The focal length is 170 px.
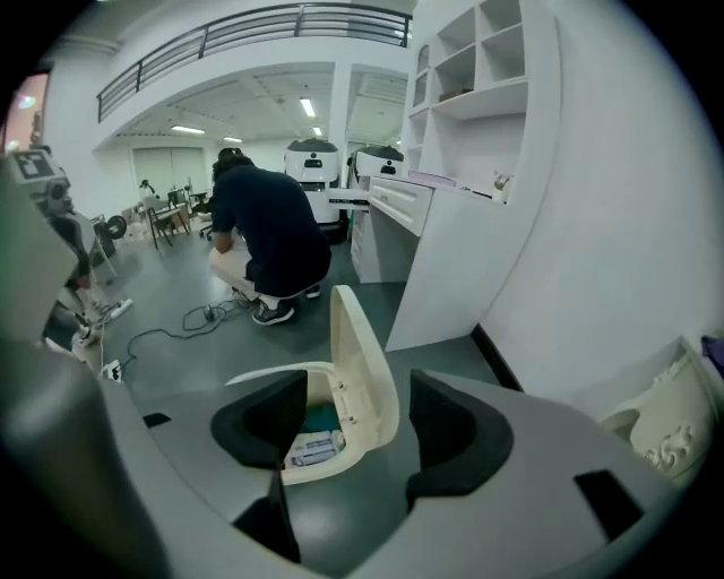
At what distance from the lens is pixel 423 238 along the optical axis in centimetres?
48.7

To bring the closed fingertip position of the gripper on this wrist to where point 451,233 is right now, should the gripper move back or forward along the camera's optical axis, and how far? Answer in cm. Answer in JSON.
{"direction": "forward", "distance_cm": 38.7}

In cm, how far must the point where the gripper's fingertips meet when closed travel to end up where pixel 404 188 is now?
60.8

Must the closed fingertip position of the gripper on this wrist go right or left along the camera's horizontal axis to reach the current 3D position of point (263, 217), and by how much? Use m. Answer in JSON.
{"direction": "left", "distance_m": 0.350}

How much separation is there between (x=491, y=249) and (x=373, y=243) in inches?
28.04

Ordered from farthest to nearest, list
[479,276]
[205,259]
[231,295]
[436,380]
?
[205,259] > [231,295] > [479,276] > [436,380]

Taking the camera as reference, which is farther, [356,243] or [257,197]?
[356,243]

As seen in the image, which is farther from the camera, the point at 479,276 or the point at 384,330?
the point at 384,330

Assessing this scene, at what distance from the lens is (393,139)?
406.3 cm

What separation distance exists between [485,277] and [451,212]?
1.306ft

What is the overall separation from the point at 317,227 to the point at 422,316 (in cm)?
59.6

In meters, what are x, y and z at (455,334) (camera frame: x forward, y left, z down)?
(0.906, -0.560, 0.274)

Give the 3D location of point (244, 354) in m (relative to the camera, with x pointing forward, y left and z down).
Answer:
(0.739, 0.574, 0.339)

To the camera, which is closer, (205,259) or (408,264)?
(408,264)

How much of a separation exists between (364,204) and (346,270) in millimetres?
595

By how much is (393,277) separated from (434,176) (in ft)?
2.540

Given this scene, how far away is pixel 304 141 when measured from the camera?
1.300m

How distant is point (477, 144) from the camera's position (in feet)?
2.418

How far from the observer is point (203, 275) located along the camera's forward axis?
1211mm

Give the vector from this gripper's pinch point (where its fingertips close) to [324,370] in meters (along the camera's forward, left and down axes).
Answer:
(0.232, 0.067, 0.123)

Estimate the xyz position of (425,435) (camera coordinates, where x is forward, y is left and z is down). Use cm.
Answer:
(6.9, -3.5, 7.7)

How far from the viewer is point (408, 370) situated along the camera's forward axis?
76.5 cm

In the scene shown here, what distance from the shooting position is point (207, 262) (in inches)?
54.32

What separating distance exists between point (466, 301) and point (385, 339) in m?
0.460

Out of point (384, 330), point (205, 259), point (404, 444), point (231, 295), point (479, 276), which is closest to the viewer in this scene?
point (404, 444)

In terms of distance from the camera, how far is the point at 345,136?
75.42 inches

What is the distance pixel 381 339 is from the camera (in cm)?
90.1
